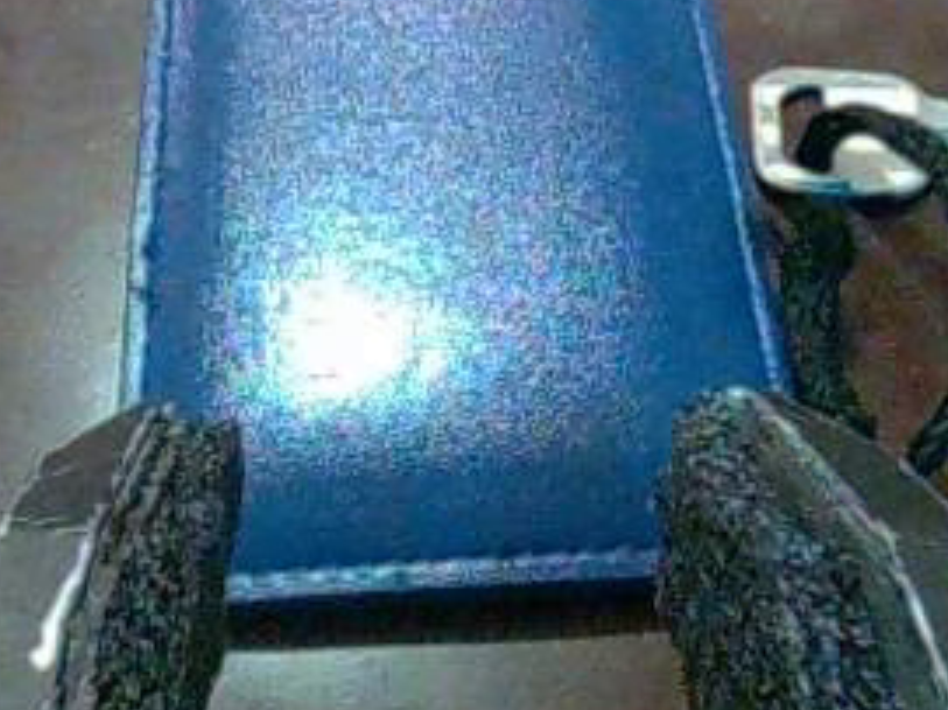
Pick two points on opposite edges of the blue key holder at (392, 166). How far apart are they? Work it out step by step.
True size ≈ 6.7 cm
Endpoints: (142, 183), (735, 143)
Apparent size = √((735 - 142)² + (183 - 143)²) = 594 px
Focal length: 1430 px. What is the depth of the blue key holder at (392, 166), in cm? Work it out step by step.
Depth = focal length × true size / apparent size = 1430 × 6.7 / 594 = 16.1 cm
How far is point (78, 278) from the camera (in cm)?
16.6
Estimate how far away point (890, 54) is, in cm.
16.8
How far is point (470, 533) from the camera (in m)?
0.138
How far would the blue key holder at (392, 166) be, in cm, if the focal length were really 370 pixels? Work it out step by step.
Depth = focal length × true size / apparent size = 370 × 6.7 / 594 = 4.2 cm
